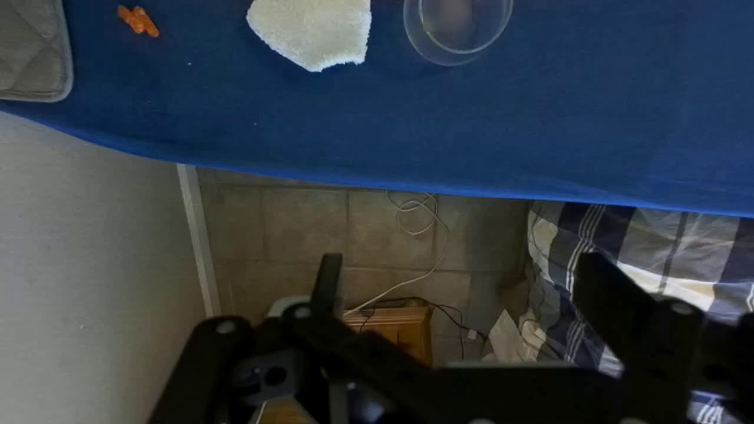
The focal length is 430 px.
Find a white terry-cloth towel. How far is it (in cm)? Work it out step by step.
Pixel: (313, 30)
Edges: (258, 35), (367, 35)
Size in the image = 367 − 258 = 109 px
Actual size ≈ 11.1 cm
Depth = focal length × actual size / size in the image = 430 × 11.1 / 109 = 43.8 cm
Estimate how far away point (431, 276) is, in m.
1.470
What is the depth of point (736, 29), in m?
0.412
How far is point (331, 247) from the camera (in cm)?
147.2
